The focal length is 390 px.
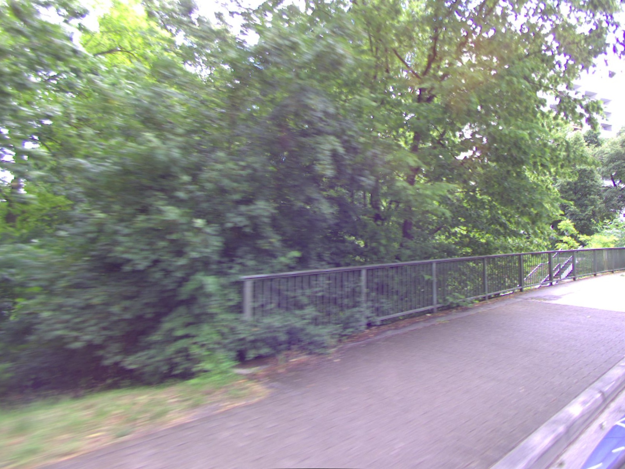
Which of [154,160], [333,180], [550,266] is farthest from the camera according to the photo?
[550,266]

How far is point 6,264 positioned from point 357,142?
5587 millimetres

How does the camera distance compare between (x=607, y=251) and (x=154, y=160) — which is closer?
(x=154, y=160)

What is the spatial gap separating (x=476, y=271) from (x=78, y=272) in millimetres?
7415

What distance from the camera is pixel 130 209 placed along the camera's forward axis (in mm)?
5298

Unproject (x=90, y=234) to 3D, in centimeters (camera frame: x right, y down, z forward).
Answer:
(-290, 0, 510)

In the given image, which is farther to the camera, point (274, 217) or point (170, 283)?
point (274, 217)

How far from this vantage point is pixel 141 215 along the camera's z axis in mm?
4740

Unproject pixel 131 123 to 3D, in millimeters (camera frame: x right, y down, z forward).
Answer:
(-2258, -1334, 4840)

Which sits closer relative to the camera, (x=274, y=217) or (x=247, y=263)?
(x=247, y=263)

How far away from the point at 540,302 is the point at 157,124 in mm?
7890

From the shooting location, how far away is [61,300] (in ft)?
15.9

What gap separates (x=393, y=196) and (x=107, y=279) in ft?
14.9

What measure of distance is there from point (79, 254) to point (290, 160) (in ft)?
12.1

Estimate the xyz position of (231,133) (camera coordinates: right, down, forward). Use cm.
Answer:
(-109, -130, 518)

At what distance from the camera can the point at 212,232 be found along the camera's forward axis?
199 inches

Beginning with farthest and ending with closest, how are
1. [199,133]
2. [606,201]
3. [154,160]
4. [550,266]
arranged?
[606,201]
[550,266]
[199,133]
[154,160]

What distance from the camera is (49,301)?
486 cm

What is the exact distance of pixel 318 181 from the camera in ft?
19.8

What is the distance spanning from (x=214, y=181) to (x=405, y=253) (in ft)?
13.9

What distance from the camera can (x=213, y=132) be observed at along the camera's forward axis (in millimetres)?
5463

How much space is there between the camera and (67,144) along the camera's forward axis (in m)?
7.17

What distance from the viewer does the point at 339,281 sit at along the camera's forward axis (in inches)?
237
